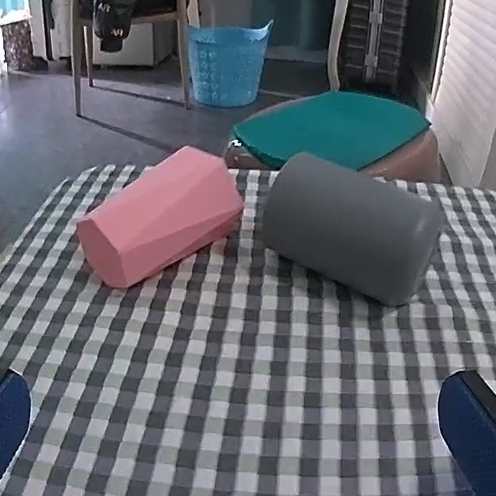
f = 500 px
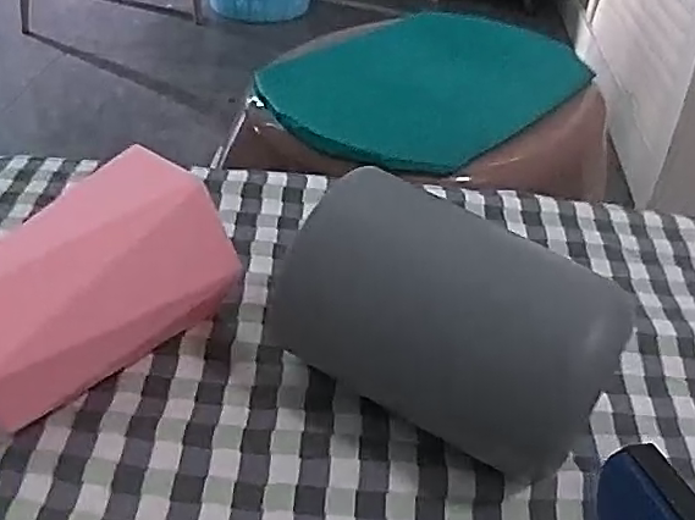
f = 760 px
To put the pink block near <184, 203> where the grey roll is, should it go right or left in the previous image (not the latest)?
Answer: Right
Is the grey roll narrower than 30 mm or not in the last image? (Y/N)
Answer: N
